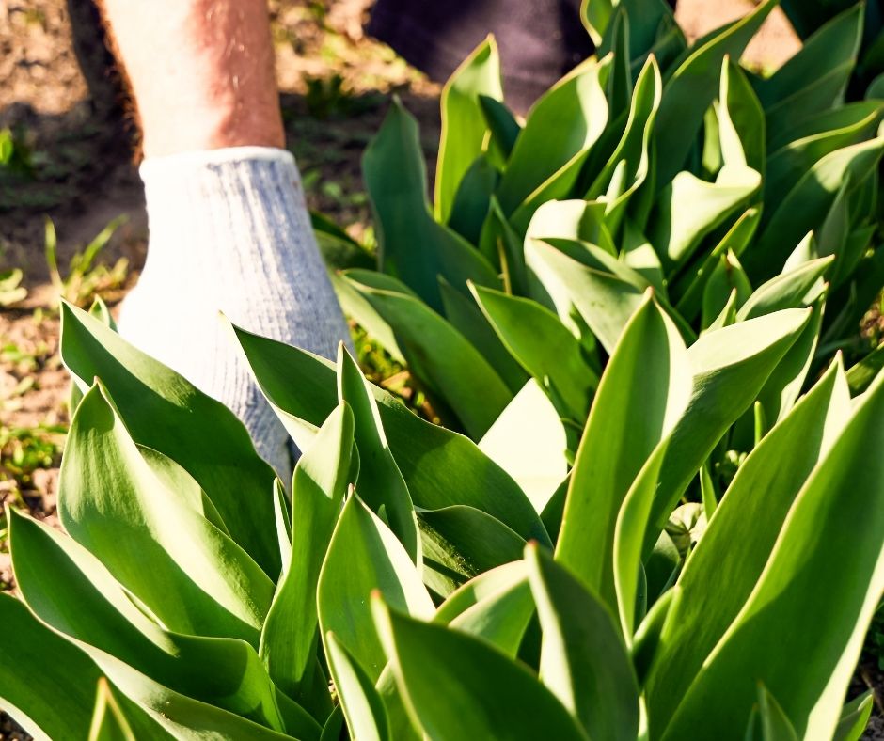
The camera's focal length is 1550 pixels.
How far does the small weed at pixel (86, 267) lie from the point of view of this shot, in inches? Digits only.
38.6
